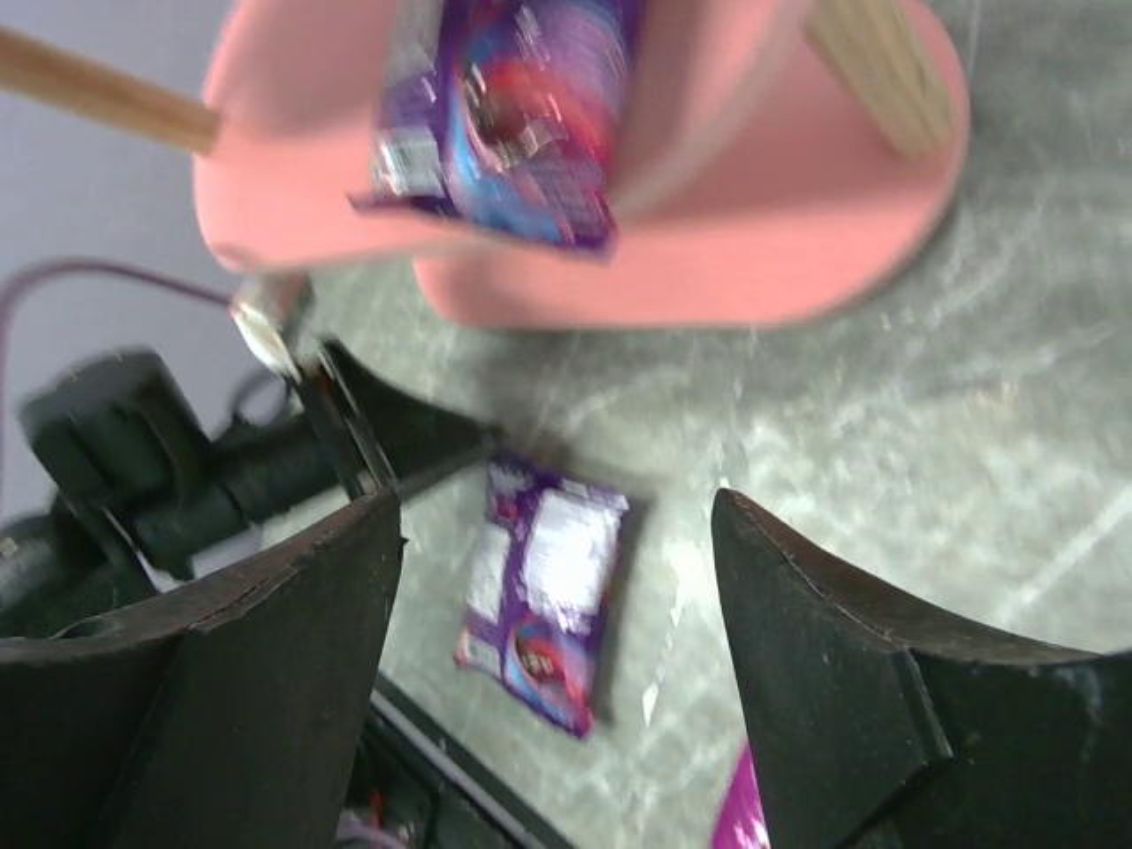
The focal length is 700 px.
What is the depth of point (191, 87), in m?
0.62
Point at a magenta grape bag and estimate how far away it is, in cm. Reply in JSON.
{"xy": [543, 556], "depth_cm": 43.6}
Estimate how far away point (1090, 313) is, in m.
0.29
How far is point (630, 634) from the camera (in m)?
0.43
